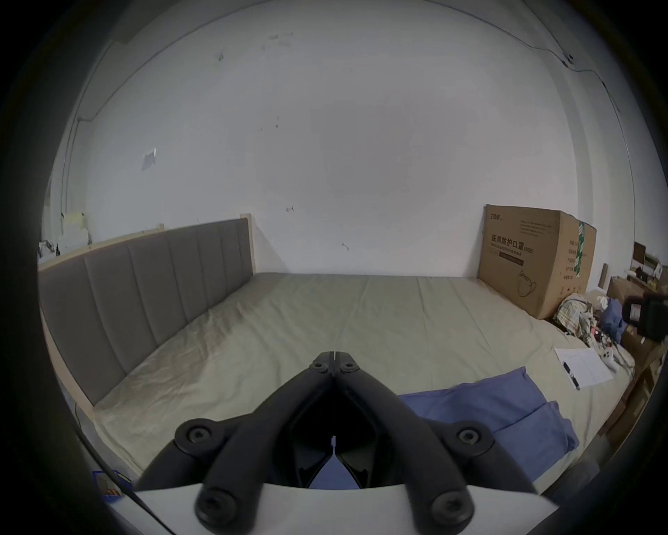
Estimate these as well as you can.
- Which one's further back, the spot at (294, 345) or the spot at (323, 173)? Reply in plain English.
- The spot at (323, 173).
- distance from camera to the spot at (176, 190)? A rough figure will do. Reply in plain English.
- Roughly 113 cm from the viewpoint.
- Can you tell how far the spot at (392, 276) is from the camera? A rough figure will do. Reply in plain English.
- 115 cm or so.
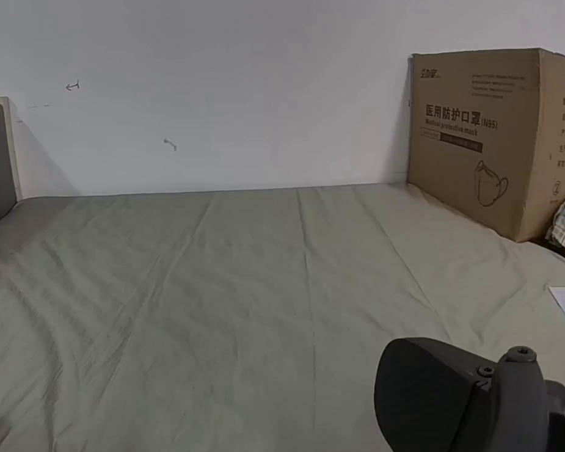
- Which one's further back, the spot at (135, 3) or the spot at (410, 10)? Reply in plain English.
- The spot at (410, 10).
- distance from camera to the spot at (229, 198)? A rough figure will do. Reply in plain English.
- Roughly 110 cm from the viewpoint.
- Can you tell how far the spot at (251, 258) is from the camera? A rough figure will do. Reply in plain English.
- 74 cm or so.
